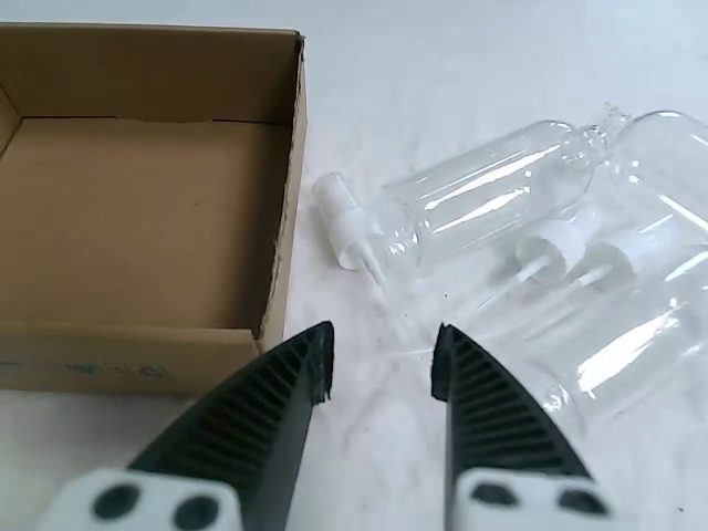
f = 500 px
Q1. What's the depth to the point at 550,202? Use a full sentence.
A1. The z-distance from the camera to the point at 550,202 is 9.7 in.

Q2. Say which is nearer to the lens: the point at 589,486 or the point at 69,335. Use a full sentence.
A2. Out of the point at 589,486 and the point at 69,335, closest to the camera is the point at 589,486.

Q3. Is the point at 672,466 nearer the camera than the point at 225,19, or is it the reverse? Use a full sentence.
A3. Measured from the camera, the closer of the point at 672,466 and the point at 225,19 is the point at 672,466.

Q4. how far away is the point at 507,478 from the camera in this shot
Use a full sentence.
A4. The camera depth at the point at 507,478 is 3.1 in.

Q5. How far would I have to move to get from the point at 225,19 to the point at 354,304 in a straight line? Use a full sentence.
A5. The point at 354,304 lies at a distance from the point at 225,19 of about 9.1 in.

